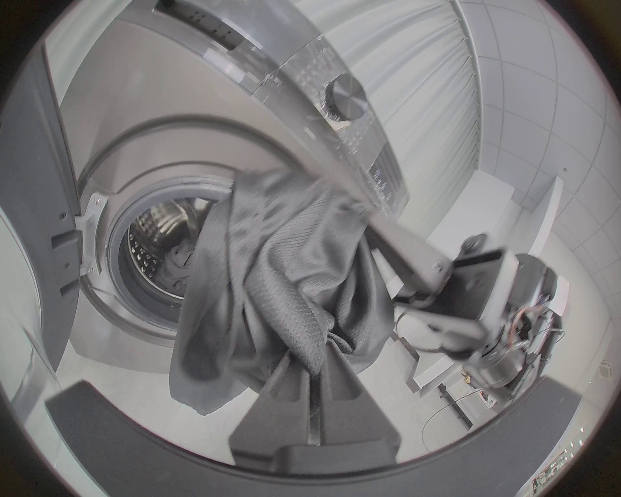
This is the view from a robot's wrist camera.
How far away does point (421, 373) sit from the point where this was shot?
Looks like 1165 millimeters.
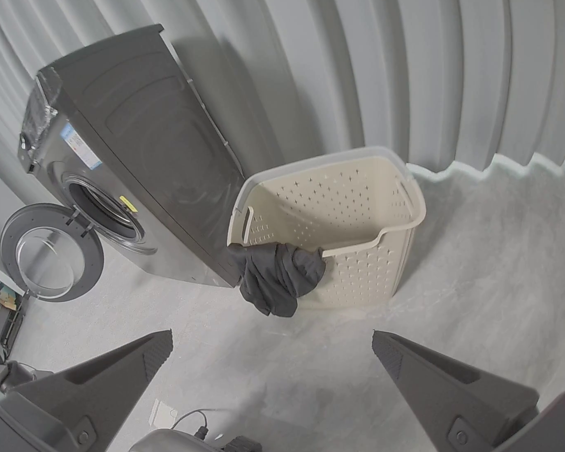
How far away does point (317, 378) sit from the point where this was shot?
Looks like 497 millimeters.
